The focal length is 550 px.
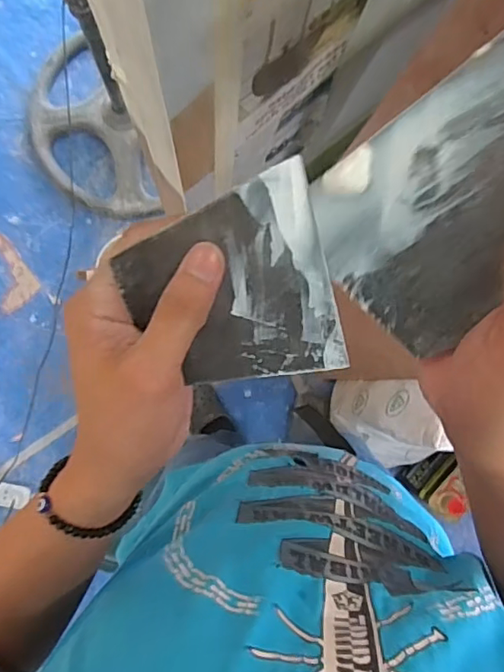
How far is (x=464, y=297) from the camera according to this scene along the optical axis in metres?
0.250

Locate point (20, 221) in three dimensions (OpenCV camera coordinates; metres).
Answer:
(-0.610, -0.291, 1.470)

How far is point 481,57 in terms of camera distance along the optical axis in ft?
0.676

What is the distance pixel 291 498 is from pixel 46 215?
4.285ft

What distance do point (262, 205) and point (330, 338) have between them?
0.076 metres

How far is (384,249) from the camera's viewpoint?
25.6 centimetres

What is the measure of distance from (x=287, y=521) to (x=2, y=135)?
1.456 m

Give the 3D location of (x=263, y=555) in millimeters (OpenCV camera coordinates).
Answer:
(7, 132, 315)

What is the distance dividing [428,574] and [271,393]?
1.167 meters

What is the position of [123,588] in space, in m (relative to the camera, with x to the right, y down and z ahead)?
(-0.078, 0.155, 0.320)

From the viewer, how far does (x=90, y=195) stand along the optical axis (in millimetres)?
1448

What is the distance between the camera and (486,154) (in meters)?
0.220

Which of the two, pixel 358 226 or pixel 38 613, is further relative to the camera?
pixel 38 613

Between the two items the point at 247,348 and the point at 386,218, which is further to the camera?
the point at 247,348

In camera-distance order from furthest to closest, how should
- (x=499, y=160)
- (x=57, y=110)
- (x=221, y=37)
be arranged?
1. (x=57, y=110)
2. (x=221, y=37)
3. (x=499, y=160)

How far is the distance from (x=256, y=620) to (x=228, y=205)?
0.203m

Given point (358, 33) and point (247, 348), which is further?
point (358, 33)

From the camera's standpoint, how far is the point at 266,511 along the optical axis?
1.202 ft

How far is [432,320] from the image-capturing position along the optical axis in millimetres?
262

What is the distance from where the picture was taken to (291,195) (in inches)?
10.17

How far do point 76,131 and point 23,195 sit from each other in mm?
221

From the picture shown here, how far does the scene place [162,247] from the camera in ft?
0.862

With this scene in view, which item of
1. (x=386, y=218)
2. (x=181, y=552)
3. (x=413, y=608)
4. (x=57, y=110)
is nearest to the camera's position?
(x=386, y=218)
